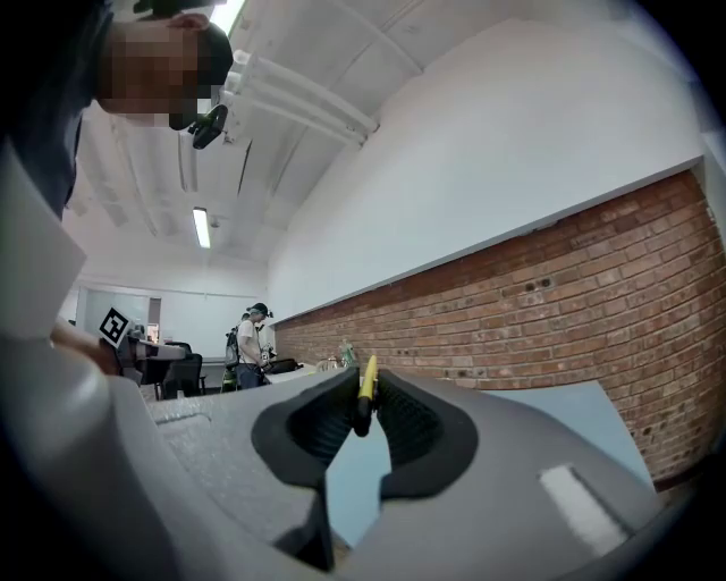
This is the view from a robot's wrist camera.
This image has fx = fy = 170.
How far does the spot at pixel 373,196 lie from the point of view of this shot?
Roughly 1.133 metres.

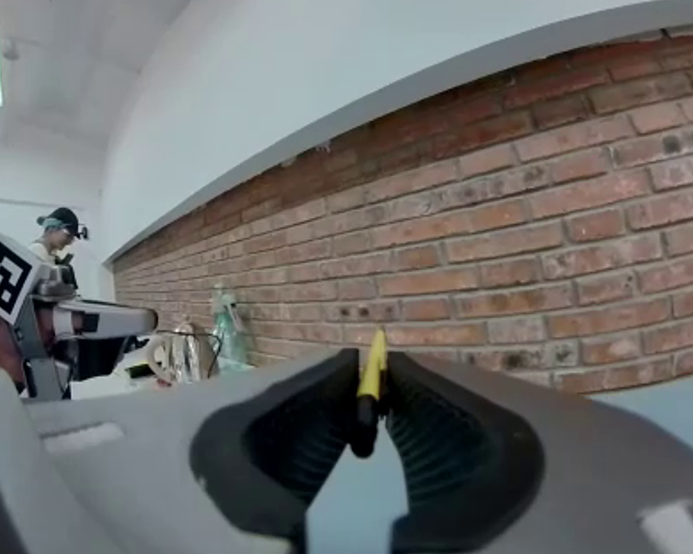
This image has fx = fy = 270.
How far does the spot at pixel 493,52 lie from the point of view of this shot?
Roughly 0.322 metres.

